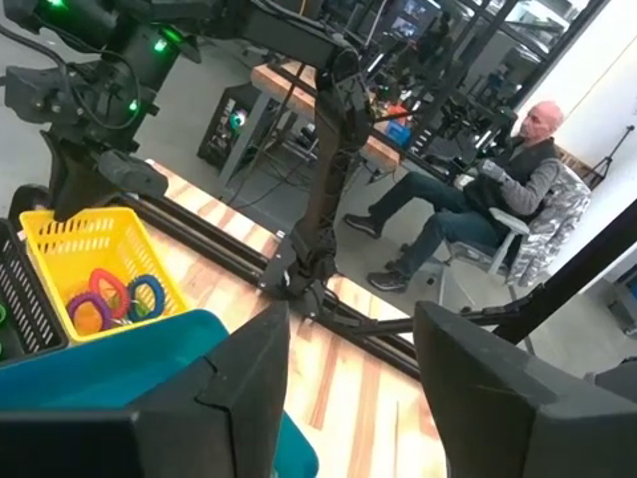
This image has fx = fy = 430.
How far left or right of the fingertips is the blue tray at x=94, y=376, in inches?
7.9 inches to the left

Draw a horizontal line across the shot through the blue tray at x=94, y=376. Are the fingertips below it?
no

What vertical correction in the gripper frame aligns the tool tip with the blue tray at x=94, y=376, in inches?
7.0 inches down

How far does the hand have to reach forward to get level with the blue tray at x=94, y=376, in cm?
approx. 20.8 centimetres

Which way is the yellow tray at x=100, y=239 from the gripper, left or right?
left

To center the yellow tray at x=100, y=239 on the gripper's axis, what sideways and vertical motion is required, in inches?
9.8 inches to the left; 4.0 inches down

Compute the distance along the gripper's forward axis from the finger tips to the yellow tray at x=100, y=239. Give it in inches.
approx. 13.6 inches

